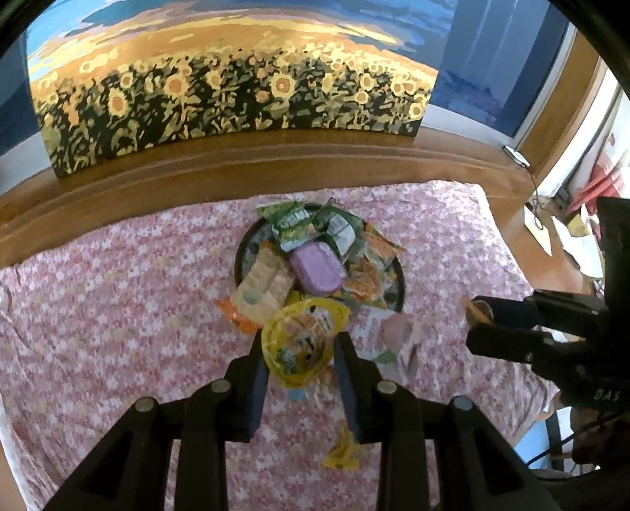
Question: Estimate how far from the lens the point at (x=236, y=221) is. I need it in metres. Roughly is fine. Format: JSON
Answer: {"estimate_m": 0.27}

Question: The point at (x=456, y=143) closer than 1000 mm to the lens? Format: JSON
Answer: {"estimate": true}

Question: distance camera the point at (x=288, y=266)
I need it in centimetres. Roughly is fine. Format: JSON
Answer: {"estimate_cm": 24}

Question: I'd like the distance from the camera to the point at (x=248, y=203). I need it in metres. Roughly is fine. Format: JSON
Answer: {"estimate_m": 0.27}

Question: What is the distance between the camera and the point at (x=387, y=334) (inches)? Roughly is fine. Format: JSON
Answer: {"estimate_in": 7}

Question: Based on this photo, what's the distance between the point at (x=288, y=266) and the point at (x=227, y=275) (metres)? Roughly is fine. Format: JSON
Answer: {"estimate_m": 0.06}

